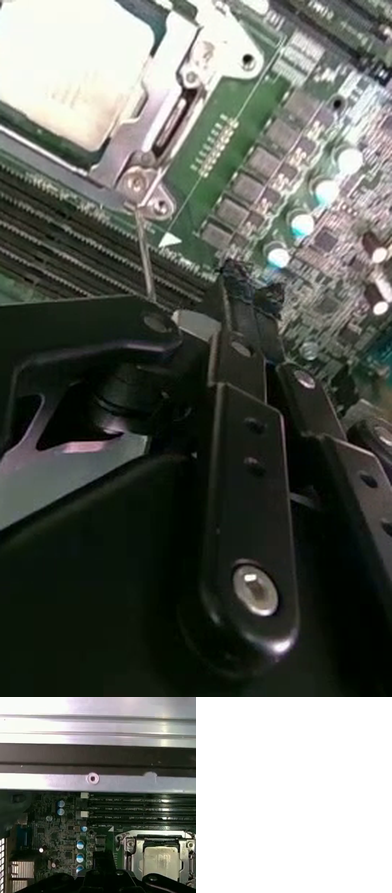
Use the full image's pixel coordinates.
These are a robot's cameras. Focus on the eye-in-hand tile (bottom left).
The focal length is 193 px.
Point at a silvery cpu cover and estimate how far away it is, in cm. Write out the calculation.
Pixel: (158, 836)
Opposite edges: (116, 850), (195, 858)
Apparent span = √((195 - 116)² + (858 - 850)²) = 79 px
Physical span ≈ 9.1 cm
Distance = focal length · physical span / apparent span = 193 · 9.1 / 79 = 22.2 cm
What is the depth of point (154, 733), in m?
0.258
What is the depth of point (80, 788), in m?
0.076
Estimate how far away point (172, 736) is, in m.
0.258
